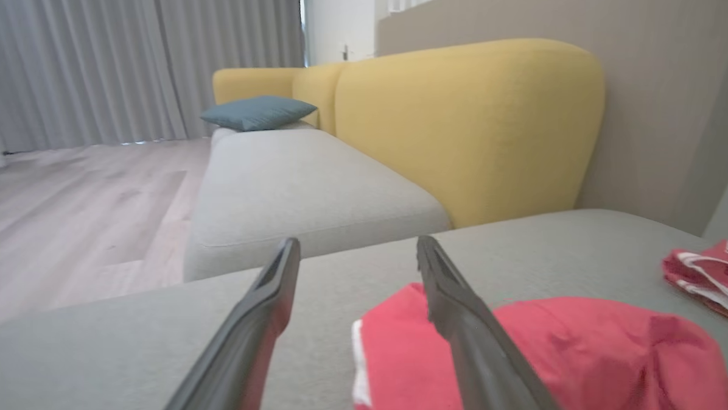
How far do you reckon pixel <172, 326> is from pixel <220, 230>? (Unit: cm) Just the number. 28
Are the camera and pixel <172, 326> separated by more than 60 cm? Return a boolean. false
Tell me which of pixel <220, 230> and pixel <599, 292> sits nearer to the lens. pixel <599, 292>
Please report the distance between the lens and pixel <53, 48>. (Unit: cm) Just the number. 256
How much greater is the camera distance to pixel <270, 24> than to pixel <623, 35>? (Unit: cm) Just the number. 254
